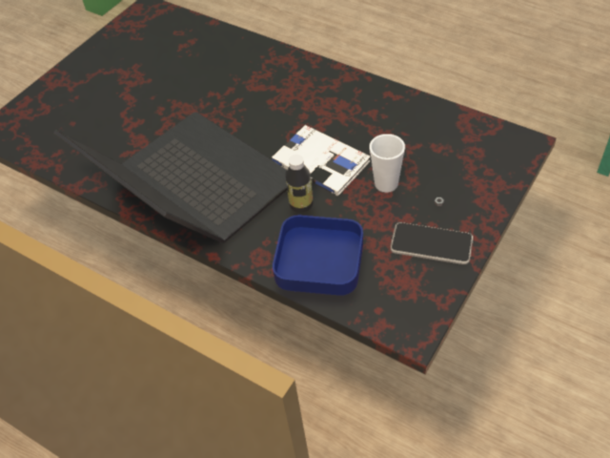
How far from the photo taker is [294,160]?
1413mm

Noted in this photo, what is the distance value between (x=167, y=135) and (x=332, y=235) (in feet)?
1.559

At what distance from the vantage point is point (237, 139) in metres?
1.632

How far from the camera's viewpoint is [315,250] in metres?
1.434

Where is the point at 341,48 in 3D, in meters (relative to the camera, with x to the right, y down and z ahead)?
(0.148, -0.726, 2.892)

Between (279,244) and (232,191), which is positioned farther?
(232,191)

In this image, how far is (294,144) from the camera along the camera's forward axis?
1.607m

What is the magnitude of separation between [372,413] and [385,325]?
2.231ft

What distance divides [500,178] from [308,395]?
32.51 inches

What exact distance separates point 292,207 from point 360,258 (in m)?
0.195

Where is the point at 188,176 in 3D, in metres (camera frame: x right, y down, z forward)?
(-0.252, -0.112, 1.571)

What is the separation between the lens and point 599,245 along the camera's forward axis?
2.202 metres

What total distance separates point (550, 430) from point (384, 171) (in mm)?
892

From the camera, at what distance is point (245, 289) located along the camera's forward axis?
7.216 feet

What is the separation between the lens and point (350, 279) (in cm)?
138.5

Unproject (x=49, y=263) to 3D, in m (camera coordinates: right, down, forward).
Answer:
(-0.254, 0.035, 0.728)

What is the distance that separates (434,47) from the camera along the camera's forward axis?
2857 mm

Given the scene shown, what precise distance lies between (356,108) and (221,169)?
14.05 inches

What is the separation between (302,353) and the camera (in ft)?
6.720
